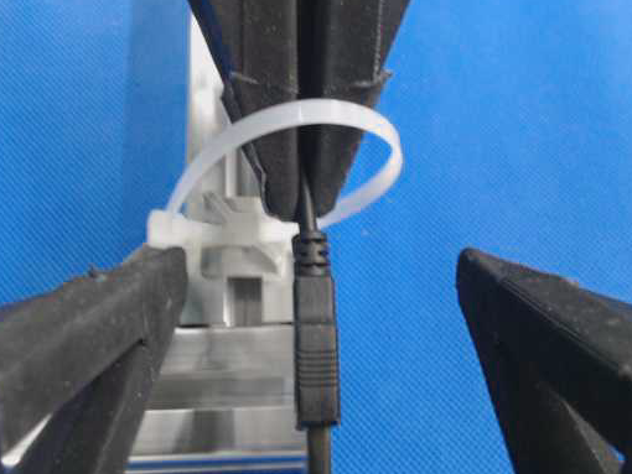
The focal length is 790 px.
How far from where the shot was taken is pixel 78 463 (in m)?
0.11

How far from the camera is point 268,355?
186mm

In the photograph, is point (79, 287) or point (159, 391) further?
point (159, 391)

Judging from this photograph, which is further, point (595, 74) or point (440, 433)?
point (595, 74)

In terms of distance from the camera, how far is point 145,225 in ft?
0.75

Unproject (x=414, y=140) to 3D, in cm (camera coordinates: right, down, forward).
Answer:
(3.1, -3.0, 24.5)

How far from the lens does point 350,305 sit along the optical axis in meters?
0.22

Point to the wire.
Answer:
[316, 343]

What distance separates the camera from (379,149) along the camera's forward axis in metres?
0.24

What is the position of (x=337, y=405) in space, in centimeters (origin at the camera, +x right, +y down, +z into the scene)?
(0.4, 3.1, 14.5)

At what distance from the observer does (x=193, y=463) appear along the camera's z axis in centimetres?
17.8

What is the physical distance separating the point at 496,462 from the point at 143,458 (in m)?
0.09

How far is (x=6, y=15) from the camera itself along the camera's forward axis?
0.26 meters

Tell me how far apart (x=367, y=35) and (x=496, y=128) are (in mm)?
110

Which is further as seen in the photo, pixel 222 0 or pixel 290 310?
pixel 290 310

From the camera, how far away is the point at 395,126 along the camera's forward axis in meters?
0.25

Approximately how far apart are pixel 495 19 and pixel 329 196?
132 mm

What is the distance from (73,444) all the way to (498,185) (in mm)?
161
